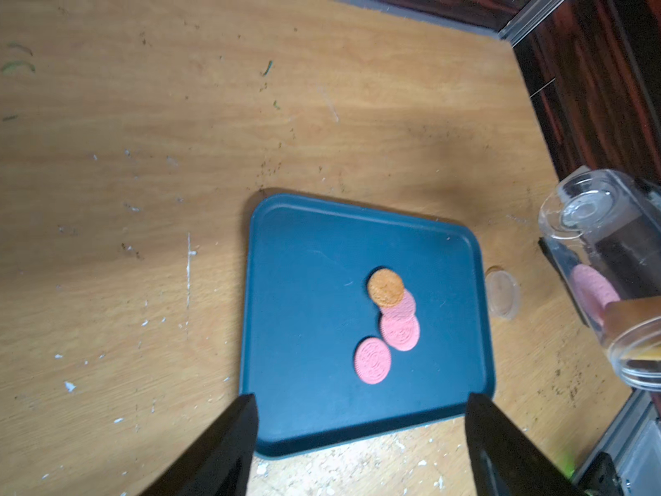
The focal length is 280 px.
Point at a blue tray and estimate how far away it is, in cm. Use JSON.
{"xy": [318, 245], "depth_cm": 29.6}
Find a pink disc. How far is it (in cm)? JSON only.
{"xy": [373, 354], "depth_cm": 29.5}
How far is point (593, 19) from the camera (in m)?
0.50
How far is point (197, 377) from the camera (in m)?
0.23
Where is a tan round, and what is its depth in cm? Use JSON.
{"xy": [384, 286], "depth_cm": 31.1}
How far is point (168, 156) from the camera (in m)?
0.25
